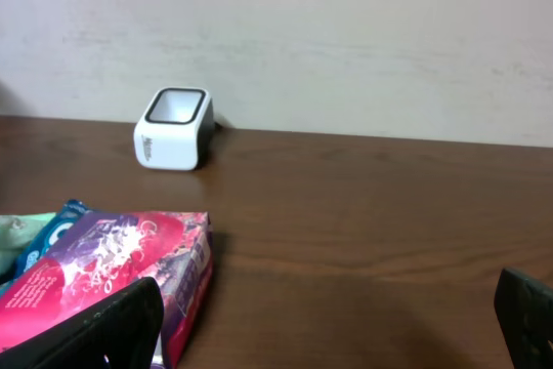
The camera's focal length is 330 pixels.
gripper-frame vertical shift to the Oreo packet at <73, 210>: 9.3 cm down
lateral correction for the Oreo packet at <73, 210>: 25.4 cm to the left
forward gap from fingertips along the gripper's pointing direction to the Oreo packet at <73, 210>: 21.9 cm
